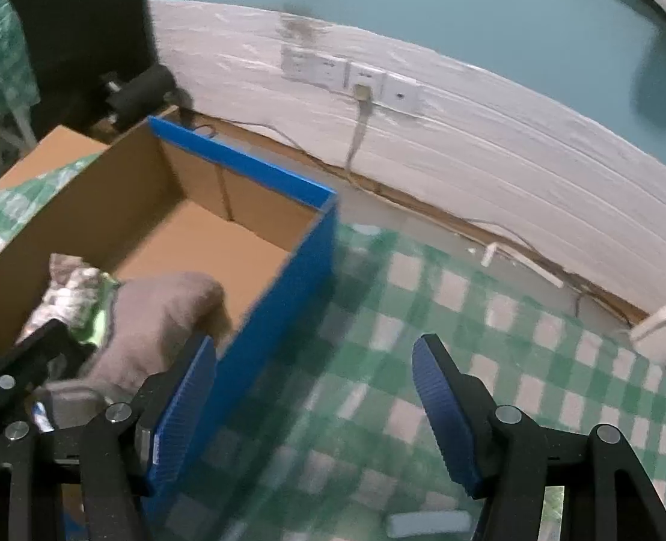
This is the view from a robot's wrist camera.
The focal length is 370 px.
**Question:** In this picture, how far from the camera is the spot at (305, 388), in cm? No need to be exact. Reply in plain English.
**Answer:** The depth of the spot at (305, 388) is 29 cm.

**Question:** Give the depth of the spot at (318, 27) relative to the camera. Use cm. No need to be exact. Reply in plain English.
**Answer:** The distance from the camera to the spot at (318, 27) comes out to 67 cm.

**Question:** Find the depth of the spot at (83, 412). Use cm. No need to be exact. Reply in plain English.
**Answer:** The range from the camera to the spot at (83, 412) is 17 cm.

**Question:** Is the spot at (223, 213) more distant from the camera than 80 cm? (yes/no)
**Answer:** no

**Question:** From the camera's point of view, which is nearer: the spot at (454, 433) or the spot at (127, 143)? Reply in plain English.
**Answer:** Of the spot at (454, 433) and the spot at (127, 143), nearest the camera position is the spot at (454, 433).

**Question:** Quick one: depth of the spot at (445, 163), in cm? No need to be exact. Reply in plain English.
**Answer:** From the lens, the spot at (445, 163) is about 79 cm away.

